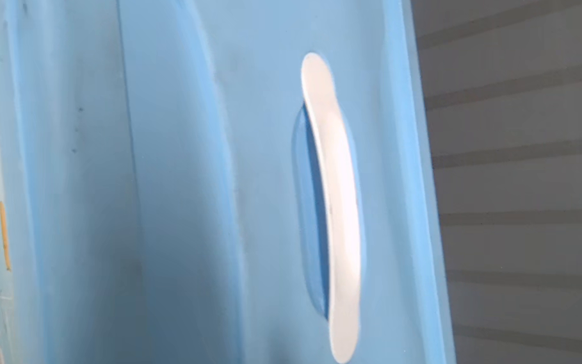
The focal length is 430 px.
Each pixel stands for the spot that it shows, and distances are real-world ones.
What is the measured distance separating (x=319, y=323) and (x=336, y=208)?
44 mm

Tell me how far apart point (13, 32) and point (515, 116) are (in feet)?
1.479

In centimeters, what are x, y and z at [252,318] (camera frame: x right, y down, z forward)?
(-1.3, 4.0, 13.7)

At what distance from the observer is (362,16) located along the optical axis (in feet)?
0.777

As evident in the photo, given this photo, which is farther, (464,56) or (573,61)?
(464,56)

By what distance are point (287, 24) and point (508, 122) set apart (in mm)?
347

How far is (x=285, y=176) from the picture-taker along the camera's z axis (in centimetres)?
16.1

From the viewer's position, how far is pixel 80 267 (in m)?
0.087

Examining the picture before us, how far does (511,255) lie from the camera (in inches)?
19.06

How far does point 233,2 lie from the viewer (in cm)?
14.3

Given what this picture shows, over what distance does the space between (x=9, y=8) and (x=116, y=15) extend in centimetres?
2.5

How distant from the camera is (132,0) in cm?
10.6

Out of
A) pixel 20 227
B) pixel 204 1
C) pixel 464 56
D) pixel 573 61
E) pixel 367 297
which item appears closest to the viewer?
pixel 20 227

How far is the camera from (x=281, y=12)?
0.551ft

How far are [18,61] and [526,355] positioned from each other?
53.1cm

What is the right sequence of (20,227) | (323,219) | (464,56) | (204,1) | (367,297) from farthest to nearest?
1. (464,56)
2. (367,297)
3. (323,219)
4. (204,1)
5. (20,227)

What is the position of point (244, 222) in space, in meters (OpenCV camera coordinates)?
(-0.016, 0.012, 0.138)

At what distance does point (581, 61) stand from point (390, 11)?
233mm

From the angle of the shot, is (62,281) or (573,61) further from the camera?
(573,61)

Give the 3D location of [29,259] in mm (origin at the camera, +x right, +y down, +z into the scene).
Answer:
(-56, 16, 82)

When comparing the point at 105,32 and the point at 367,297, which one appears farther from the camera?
the point at 367,297

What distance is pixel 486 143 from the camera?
473 mm

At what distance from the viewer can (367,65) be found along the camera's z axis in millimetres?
237
